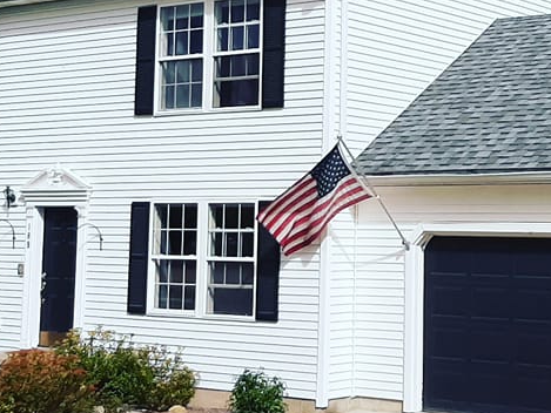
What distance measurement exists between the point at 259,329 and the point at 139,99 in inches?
153

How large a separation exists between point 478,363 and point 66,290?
22.5 ft

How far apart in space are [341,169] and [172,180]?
10.0ft

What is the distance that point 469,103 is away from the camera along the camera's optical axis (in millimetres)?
15666

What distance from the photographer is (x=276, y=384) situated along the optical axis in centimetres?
1520

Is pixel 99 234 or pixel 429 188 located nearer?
pixel 429 188

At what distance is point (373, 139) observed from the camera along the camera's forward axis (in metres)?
15.7

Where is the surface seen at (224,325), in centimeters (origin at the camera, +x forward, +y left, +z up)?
(1596, 66, -160)

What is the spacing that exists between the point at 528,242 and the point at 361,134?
2811 mm

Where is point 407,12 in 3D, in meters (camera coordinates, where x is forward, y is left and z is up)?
(16.35, -1.89, 2.80)

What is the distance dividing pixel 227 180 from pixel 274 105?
127 cm

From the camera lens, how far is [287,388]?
1524 cm

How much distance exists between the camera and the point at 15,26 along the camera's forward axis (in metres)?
18.8

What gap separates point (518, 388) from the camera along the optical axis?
14.0m

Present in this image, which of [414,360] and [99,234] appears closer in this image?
[414,360]

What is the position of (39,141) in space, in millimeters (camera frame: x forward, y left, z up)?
(18410, 3647, 1036)

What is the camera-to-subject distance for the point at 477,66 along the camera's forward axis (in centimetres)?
1678

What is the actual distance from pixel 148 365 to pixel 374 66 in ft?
16.7

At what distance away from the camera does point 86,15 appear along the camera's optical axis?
17832 mm

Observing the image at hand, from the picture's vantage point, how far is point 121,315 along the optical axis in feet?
56.0
